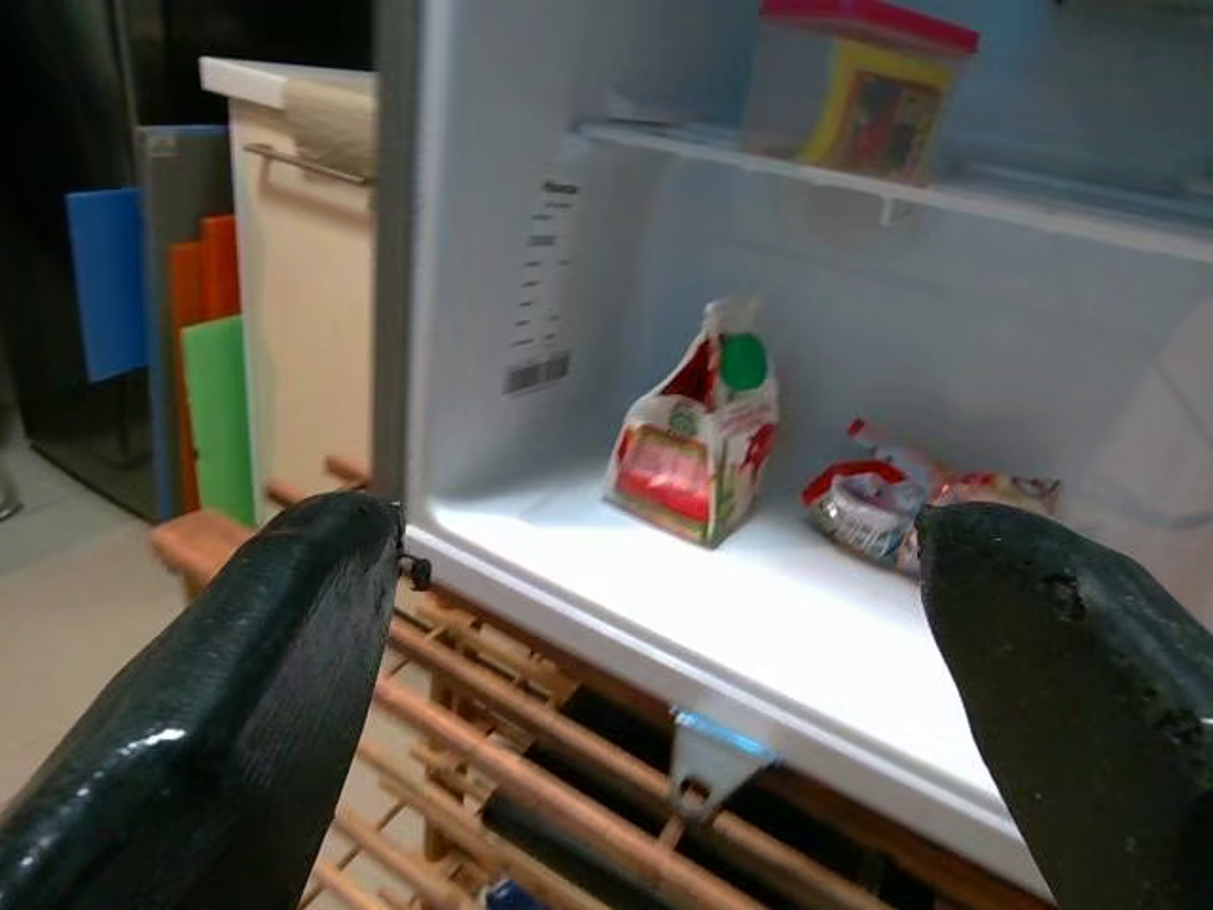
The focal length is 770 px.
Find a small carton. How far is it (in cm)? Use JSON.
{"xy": [696, 436], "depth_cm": 38.2}
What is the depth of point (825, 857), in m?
0.32
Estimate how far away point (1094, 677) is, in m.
0.07
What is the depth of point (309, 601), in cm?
7.0
